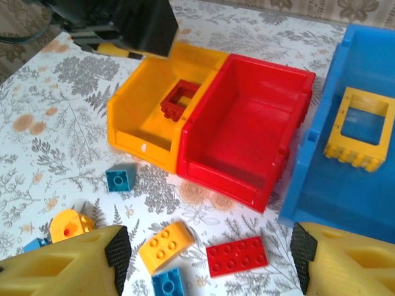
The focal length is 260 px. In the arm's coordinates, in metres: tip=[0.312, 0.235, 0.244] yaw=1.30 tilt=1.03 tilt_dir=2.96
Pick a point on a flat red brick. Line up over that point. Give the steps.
Flat red brick: pixel (237, 254)
Going straight down, the gripper lands at: (242, 283)
Error right in the image ≈ -0.002 m
Error up in the image ≈ 0.026 m
Image right, in the arm's axes = (cos(yaw), sin(yaw)) = (cos(1.30), sin(1.30)) = (0.267, 0.964)
Image up, in the arm's axes = (-sin(yaw), cos(yaw)) = (-0.964, 0.267)
Move = error right · image right + error up · image up = -0.002 · (0.267, 0.964) + 0.026 · (-0.964, 0.267) = (-0.026, 0.005) m
New position = tip + move = (0.312, 0.235) + (-0.026, 0.005) = (0.286, 0.240) m
Distance to move = √((-0.026)² + 0.005²) = 0.026 m
Lined up to begin with (within 0.02 m)? 0.026 ≥ 0.02, so no
